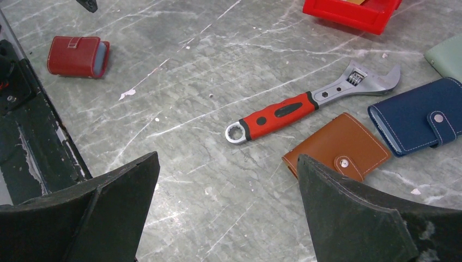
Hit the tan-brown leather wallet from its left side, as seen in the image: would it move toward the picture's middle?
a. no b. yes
a.
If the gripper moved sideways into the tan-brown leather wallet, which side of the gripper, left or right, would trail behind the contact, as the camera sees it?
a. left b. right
a.
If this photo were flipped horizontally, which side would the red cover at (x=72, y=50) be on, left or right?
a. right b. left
a.
